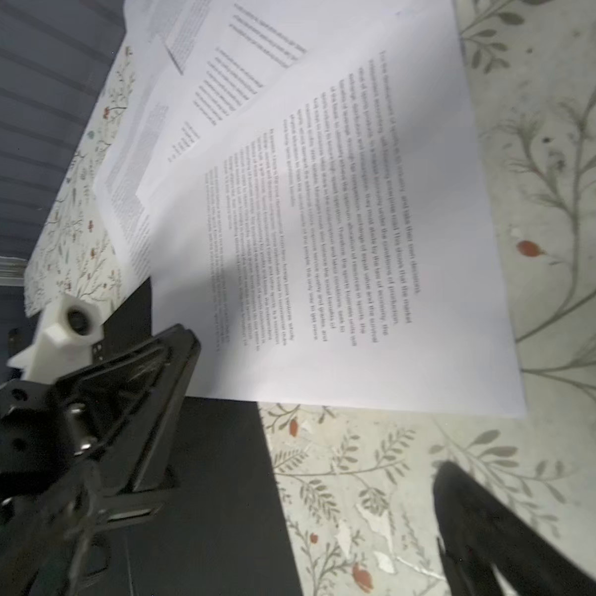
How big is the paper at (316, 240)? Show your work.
Actual size ≈ 20.9 cm
Edge pixels: (286, 71), (346, 406)
Apparent size = √((346 - 286)² + (406 - 71)²) = 340 px
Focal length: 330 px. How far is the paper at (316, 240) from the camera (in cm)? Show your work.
Depth = focal length × actual size / apparent size = 330 × 20.9 / 340 = 20.3 cm
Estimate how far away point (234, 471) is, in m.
0.252
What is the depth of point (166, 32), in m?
0.350
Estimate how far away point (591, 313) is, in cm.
12.3
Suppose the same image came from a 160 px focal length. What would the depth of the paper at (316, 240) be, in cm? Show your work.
Depth = focal length × actual size / apparent size = 160 × 20.9 / 340 = 9.8 cm
